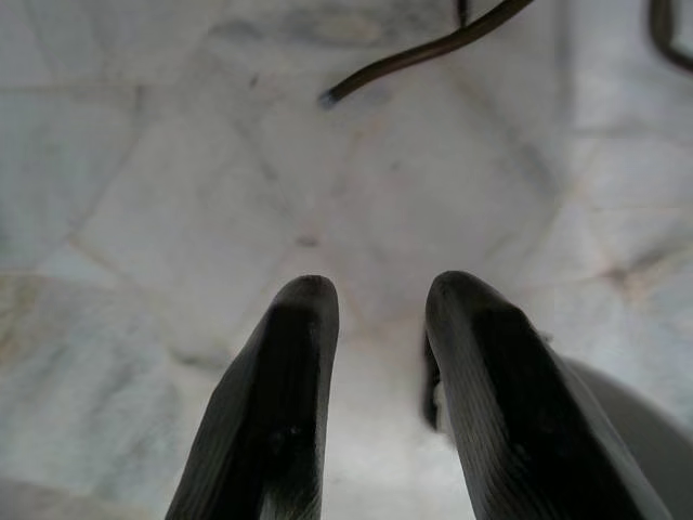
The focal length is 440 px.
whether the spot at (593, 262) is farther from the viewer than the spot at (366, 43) no
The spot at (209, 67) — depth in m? about 0.803 m
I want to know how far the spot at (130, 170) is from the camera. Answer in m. about 0.799 m
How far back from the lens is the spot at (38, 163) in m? about 0.820 m
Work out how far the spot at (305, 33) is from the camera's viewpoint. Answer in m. about 0.790 m
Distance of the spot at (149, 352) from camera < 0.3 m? no
